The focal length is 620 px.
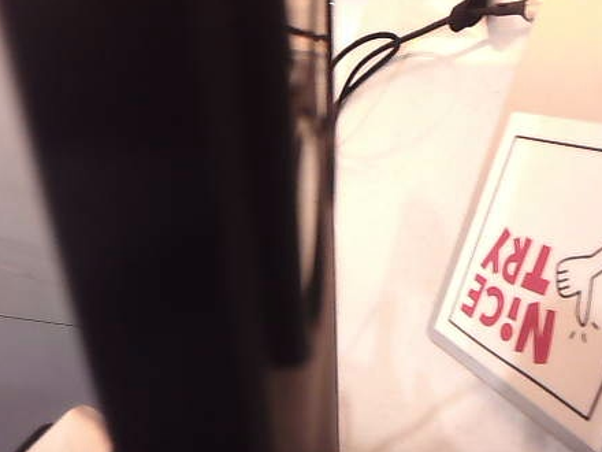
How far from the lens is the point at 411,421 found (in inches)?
10.86

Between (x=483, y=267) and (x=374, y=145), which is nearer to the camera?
(x=483, y=267)

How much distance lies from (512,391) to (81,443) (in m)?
0.132

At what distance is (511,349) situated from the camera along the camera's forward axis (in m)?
0.205

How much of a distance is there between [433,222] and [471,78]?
0.073 m

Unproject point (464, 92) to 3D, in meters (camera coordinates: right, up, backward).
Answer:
(0.081, 0.066, -0.305)

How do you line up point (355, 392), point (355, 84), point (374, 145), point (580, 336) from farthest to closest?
point (355, 84) → point (374, 145) → point (355, 392) → point (580, 336)

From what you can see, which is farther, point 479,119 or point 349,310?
point 349,310

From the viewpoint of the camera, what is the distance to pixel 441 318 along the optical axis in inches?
9.68

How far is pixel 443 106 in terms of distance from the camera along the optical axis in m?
0.319

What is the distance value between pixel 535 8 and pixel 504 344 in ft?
0.444

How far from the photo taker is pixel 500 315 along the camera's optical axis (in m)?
0.214

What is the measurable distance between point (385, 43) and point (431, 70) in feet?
0.221

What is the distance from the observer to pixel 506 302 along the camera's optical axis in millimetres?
213

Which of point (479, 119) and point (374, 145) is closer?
point (479, 119)

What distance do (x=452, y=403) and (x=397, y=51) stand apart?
0.724ft

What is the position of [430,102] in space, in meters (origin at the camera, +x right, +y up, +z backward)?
(0.069, 0.066, -0.331)

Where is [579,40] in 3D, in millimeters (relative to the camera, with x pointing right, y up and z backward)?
(96, 64, -210)

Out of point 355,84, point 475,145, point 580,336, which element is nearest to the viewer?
point 580,336

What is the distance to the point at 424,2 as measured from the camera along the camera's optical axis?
1.193 ft

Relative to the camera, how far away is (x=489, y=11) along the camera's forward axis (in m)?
0.282

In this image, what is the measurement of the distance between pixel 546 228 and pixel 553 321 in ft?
0.105

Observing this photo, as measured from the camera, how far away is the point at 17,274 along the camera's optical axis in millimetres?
1019
